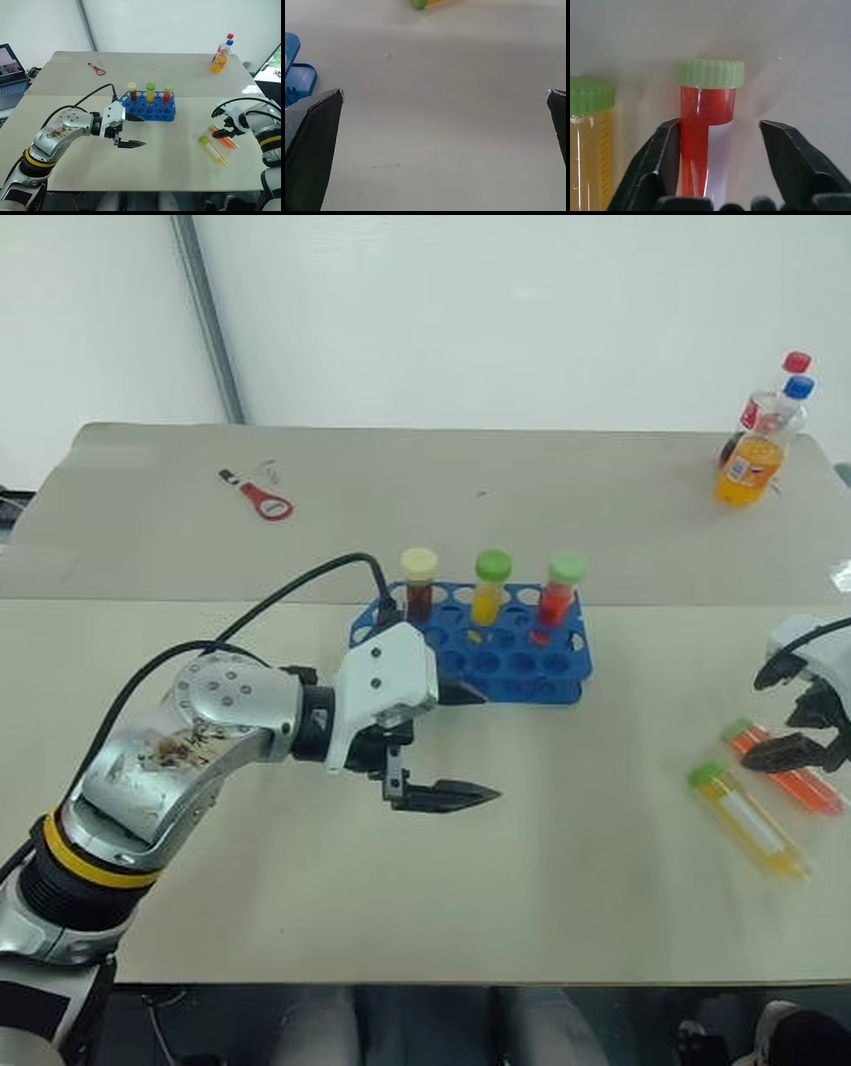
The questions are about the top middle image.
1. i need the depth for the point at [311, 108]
Maybe 7.9 cm.
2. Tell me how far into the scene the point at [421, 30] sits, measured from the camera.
30.1 cm or so.
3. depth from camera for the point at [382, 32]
30.4 cm, roughly.
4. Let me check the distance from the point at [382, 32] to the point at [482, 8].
About 10.7 cm.
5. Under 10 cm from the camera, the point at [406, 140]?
No.
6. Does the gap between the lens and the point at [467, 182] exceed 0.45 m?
No.
